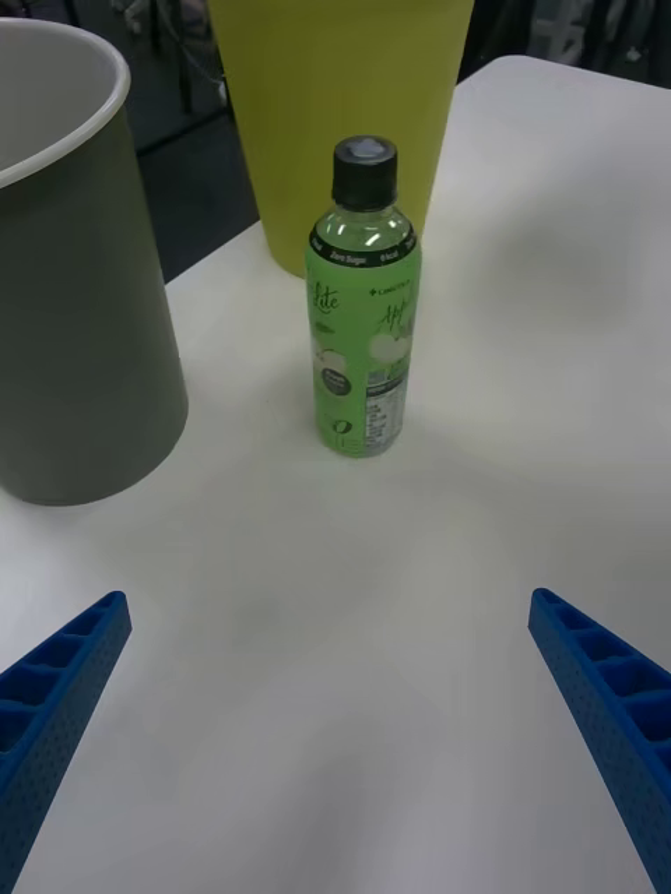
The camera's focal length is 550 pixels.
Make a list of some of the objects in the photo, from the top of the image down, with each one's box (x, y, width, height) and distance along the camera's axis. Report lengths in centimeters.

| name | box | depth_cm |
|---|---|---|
| yellow-green bin | [210, 0, 262, 275] | 36.5 |
| gray bin | [0, 20, 187, 484] | 31.3 |
| green plastic bottle | [306, 135, 115, 322] | 26.8 |

